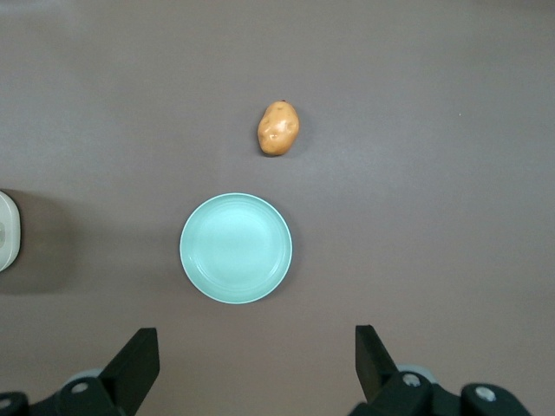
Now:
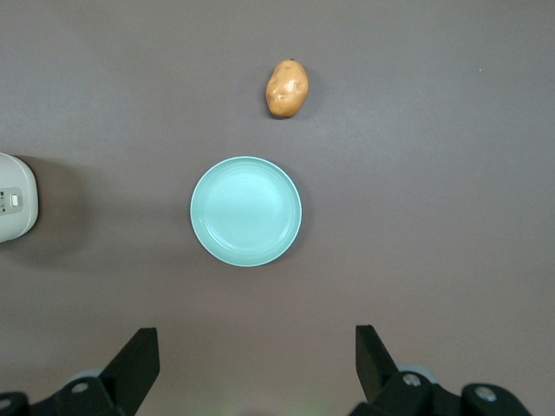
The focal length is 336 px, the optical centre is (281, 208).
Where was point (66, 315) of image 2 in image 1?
[42, 357]
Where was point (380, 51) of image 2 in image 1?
[366, 94]
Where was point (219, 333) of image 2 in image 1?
[206, 373]
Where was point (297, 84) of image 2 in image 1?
[289, 124]
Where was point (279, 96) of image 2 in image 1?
[271, 136]
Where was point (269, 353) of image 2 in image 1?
[258, 393]
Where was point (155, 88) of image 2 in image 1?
[148, 125]
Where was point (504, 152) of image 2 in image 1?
[485, 191]
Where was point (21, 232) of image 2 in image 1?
[2, 267]
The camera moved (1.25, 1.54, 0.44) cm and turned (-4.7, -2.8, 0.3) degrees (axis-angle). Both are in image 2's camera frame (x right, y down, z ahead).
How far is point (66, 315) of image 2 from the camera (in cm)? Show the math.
Same point in image 1: (42, 357)
Lens distortion: small
Without the rotation = (42, 357) rotated by (4.7, 2.8, -0.3) degrees = (74, 322)
Shift in x = 74 - 66 = 8 px, too small to triangulate
Estimated depth ≈ 65.4 cm
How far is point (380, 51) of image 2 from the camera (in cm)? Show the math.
Same point in image 1: (366, 94)
Lens distortion: small
Without the rotation = (366, 94) rotated by (4.7, 2.8, -0.3) degrees = (386, 60)
Shift in y = 60 - 51 = 9 px, too small to triangulate
Estimated depth ≈ 57.0 cm
